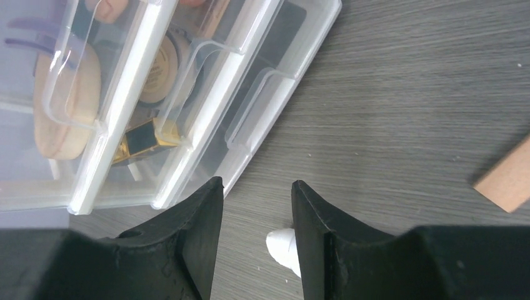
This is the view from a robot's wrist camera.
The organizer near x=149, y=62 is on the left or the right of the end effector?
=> Left, judging by the image.
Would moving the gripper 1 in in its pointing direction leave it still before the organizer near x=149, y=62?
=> Yes.
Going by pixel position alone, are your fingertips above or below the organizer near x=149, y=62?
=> In the photo, the fingertips are below the organizer near x=149, y=62.
